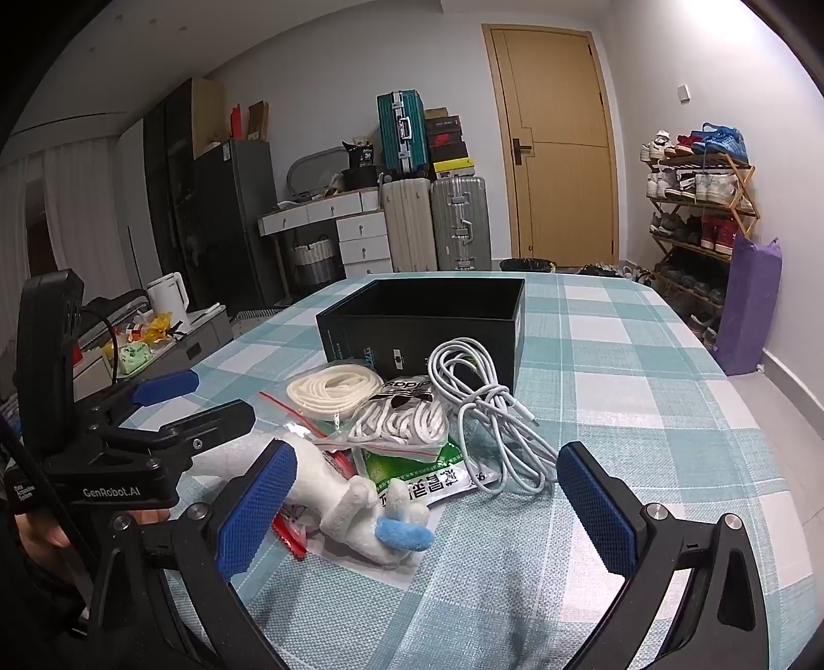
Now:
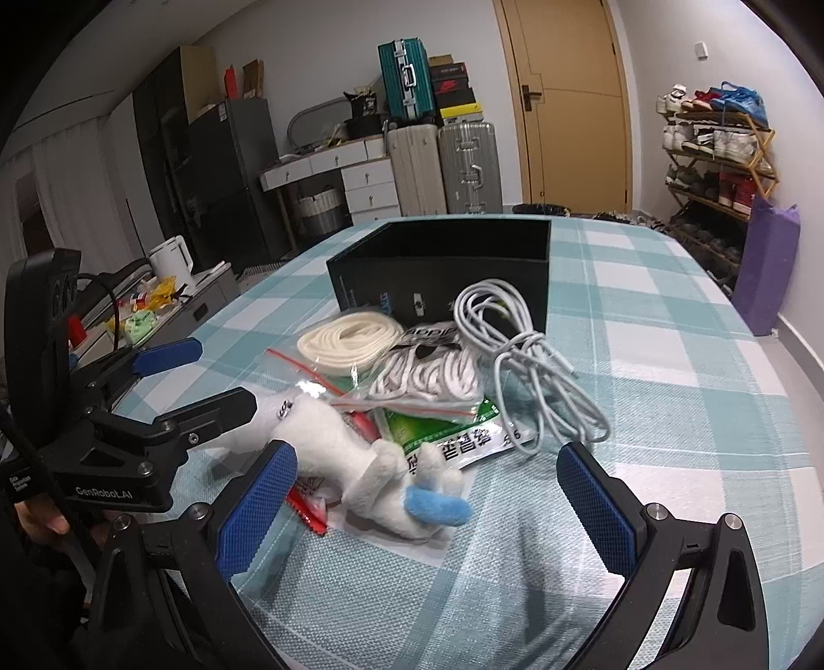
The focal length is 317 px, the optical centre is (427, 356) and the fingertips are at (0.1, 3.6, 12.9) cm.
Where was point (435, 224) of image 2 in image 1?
[418, 283]
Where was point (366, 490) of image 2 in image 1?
[341, 515]
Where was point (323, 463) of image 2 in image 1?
[305, 492]
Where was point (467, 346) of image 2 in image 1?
[438, 397]
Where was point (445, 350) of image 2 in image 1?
[417, 401]
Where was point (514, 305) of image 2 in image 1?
[482, 360]
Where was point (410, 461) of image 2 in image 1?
[383, 497]
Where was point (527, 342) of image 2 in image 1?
[490, 393]
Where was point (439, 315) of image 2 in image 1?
[416, 369]
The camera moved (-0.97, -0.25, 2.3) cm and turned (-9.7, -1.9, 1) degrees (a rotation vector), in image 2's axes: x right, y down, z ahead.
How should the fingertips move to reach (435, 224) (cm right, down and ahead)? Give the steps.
Match in image 1: (418, 283)
Lens distortion: small
Corrected for the turn = (418, 283) rotated by (9.7, 1.9, -1) degrees = (427, 224)
Parallax in x = 427 − 435 = -8 px, too small to triangulate
Estimated depth ≈ 31.4 cm
Right of the camera ≈ 0.9 cm
Down from the camera ≈ -13.9 cm
Offset = (right, down, depth) − fingertips = (0.9, -13.9, 31.4) − (0.1, 3.6, 12.9) = (0.8, -17.5, 18.5) cm
Is that point where the fingertips would close? no
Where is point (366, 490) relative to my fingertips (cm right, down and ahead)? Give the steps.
Match in image 1: (341, 515)
Lens distortion: too large to triangulate
Estimated depth ≈ 11.8 cm
Right of the camera ≈ -2.5 cm
Down from the camera ≈ 5.4 cm
Offset = (right, down, depth) − fingertips = (-2.5, 5.4, 11.8) − (0.1, 3.6, 12.9) = (-2.6, 1.8, -1.1) cm
Is that point where the fingertips would close? maybe
